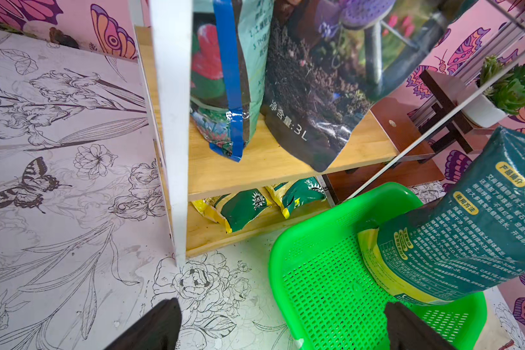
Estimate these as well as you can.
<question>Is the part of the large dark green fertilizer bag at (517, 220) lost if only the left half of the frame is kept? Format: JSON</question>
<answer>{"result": "yes"}</answer>
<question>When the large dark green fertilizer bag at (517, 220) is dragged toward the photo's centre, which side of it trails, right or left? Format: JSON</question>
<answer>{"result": "right"}</answer>
